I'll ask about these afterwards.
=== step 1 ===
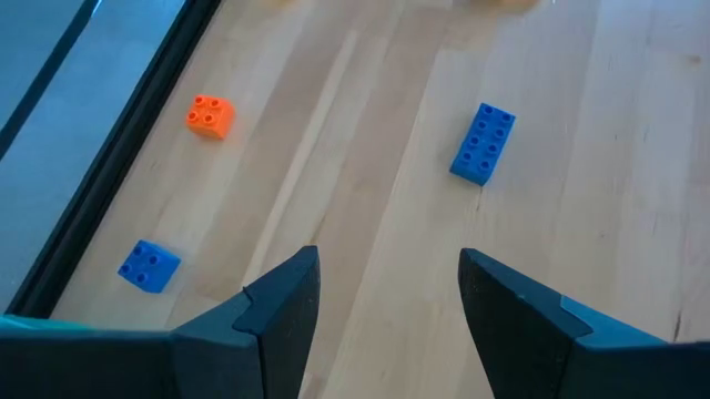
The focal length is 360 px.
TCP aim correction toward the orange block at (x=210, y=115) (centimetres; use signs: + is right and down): [-14.6, -1.9]
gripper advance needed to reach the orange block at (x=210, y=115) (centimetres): 23.8
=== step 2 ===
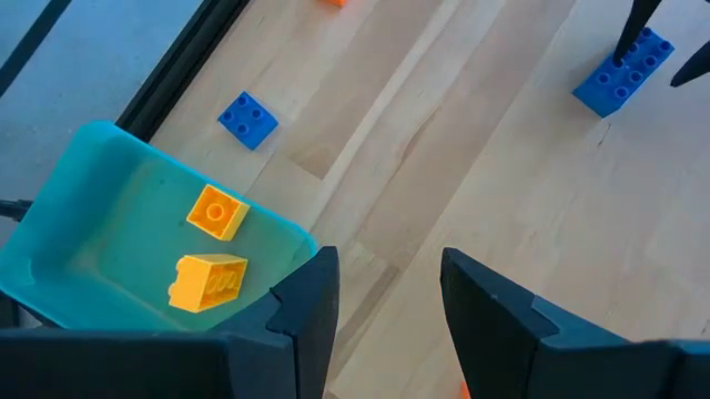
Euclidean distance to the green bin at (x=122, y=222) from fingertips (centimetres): 28.3
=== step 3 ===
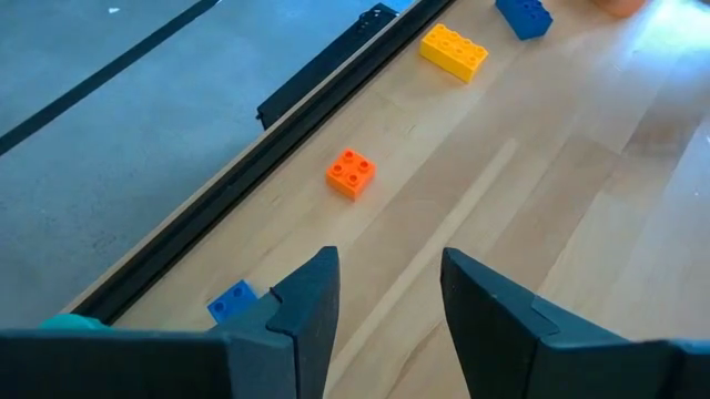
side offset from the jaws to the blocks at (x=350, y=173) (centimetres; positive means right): -1.8
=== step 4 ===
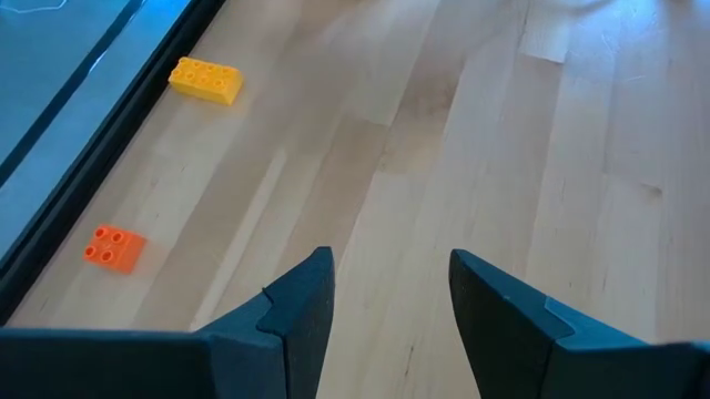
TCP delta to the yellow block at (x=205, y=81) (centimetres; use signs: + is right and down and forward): [-16.2, -4.8, 27.8]
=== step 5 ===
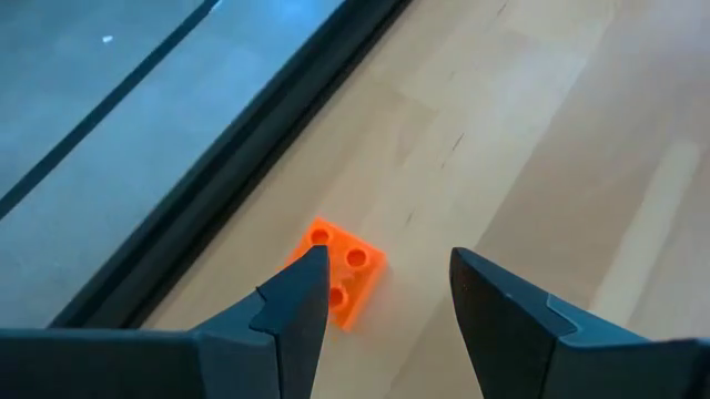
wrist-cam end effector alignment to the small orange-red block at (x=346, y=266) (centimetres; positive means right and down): [-1.4, 1.3]
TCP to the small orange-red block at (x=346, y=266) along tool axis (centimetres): 2.1
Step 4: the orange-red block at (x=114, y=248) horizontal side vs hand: left
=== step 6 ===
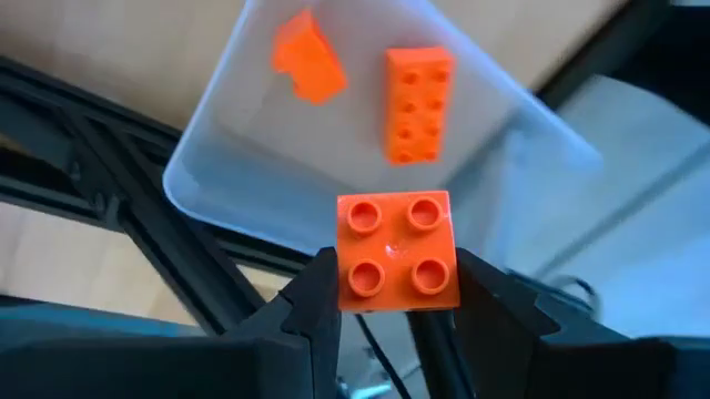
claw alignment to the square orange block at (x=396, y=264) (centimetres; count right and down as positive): [0.0, -0.8]
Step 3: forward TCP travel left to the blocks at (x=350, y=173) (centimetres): 20.6
